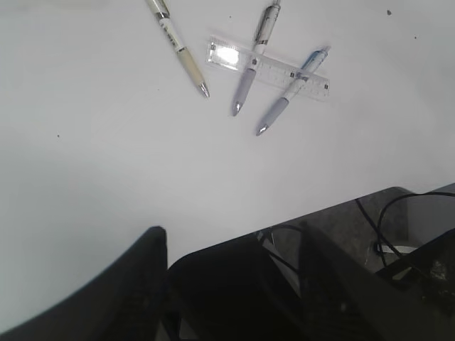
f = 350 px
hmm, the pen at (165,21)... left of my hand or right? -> left
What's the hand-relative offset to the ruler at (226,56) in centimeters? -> left 0.6 centimeters; up 3.9 centimeters; forward 30.1 centimeters
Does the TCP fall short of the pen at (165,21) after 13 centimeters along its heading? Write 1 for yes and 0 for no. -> 1
